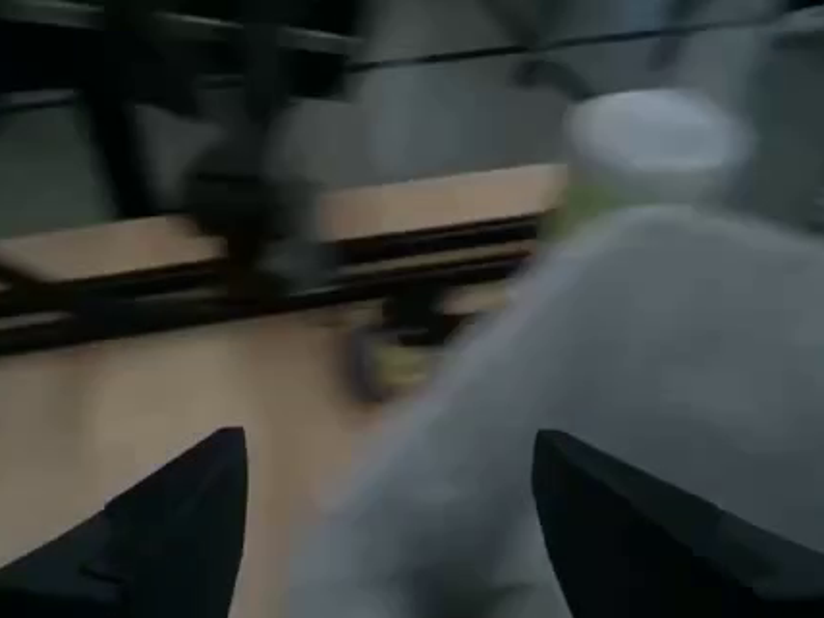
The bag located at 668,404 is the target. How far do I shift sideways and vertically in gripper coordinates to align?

Right: 12.7 cm; down: 5.3 cm.

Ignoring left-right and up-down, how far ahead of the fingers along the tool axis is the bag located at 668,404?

Approx. 13.2 cm.

